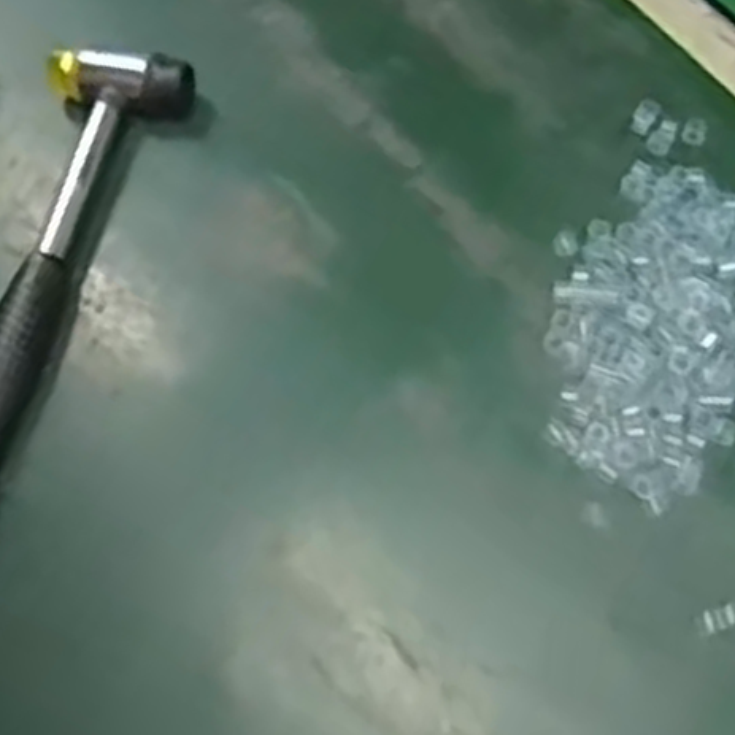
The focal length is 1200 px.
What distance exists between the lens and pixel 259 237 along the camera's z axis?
1.634 feet

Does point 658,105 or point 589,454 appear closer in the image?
point 589,454

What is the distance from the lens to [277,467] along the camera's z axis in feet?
1.503

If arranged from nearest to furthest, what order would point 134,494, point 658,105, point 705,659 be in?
point 705,659 < point 134,494 < point 658,105

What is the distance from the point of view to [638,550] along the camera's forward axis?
1.396 feet

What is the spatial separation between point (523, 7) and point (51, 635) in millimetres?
339

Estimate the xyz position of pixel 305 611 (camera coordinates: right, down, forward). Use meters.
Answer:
(-0.022, 0.088, 0.437)

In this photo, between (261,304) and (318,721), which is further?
(261,304)

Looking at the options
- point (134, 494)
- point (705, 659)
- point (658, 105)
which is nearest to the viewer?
point (705, 659)

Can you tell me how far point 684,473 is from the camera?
43.5cm

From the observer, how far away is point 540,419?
1.481 ft

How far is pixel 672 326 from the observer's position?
0.460 m

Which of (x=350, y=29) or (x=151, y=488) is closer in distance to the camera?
(x=151, y=488)

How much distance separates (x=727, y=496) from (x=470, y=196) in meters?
0.165

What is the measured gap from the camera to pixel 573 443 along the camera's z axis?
17.49 inches

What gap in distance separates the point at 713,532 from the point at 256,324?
0.633 feet

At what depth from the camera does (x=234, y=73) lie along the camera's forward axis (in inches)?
21.30

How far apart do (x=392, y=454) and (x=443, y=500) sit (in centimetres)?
2.7

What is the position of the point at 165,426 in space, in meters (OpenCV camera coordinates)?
(-0.076, 0.022, 0.465)

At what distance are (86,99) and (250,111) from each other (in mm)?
70

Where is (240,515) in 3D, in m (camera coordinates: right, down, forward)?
(-0.047, 0.055, 0.453)

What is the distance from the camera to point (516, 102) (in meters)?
0.523

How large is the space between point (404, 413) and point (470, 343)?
0.039 m
